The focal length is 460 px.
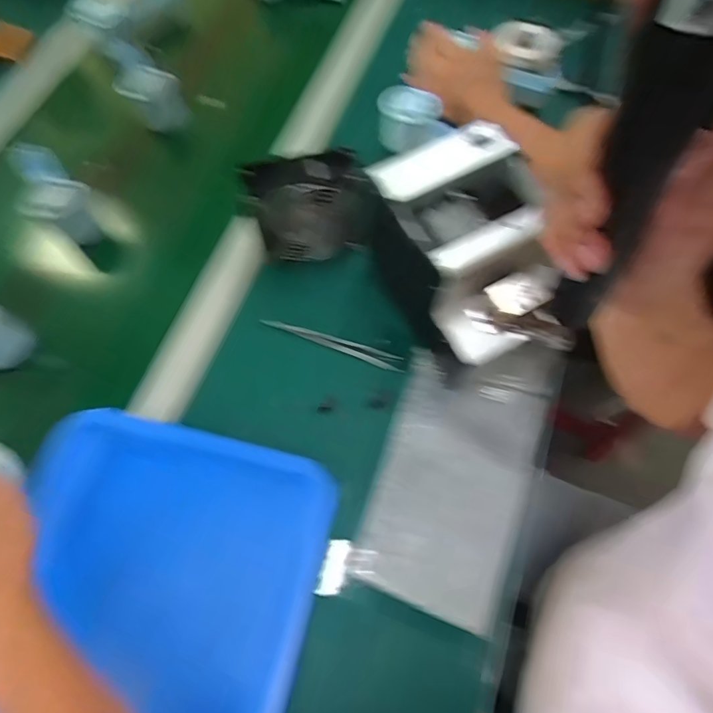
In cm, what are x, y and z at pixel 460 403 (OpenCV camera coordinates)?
(10.3, 4.7, 46.2)

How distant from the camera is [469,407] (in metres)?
0.460

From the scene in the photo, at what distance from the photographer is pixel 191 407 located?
459 mm

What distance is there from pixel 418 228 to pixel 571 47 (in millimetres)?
531

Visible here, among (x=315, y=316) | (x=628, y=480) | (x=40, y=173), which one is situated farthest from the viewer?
(x=628, y=480)

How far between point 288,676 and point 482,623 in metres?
0.173

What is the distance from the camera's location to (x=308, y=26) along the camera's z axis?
83.8 centimetres

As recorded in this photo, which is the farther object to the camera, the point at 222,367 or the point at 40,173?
the point at 40,173

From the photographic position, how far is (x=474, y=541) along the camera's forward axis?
1.371 feet

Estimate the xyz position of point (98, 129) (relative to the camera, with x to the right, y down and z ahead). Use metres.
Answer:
(-0.349, -0.306, 0.602)

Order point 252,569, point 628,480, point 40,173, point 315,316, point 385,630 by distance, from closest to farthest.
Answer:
point 385,630
point 252,569
point 315,316
point 40,173
point 628,480

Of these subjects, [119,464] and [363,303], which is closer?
[119,464]

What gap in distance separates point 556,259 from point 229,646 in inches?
16.08

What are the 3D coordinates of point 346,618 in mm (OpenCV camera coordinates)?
(-9, 223, 399)

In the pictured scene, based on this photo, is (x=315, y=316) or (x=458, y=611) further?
(x=315, y=316)

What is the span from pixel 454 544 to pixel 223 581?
0.710ft

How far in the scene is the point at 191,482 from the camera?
17.67 inches

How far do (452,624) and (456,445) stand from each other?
5.85 inches

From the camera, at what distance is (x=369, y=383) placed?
18.64 inches

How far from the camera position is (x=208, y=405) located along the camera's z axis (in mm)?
461

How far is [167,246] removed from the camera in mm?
713

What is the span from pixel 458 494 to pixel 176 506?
0.267 metres

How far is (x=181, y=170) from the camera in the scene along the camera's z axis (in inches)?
26.06
